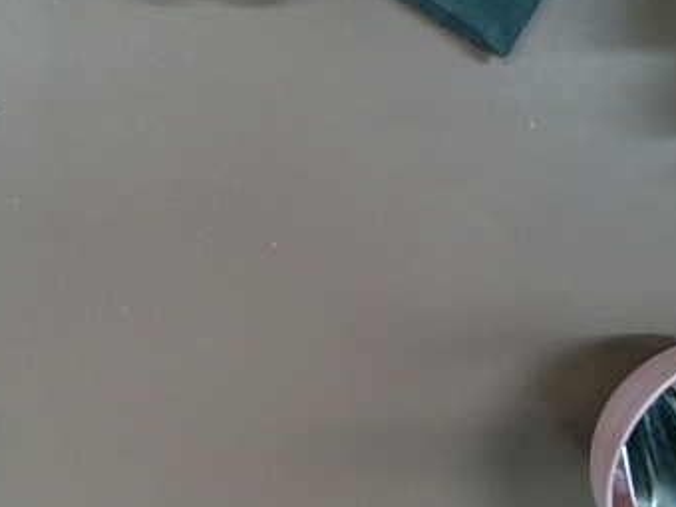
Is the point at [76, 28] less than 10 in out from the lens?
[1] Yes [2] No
[2] No
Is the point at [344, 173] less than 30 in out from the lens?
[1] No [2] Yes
[2] Yes
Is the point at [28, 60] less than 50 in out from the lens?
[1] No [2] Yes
[2] Yes
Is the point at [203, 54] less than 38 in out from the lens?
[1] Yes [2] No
[1] Yes
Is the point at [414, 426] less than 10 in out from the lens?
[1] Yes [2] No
[2] No
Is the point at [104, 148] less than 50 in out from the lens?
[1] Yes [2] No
[1] Yes
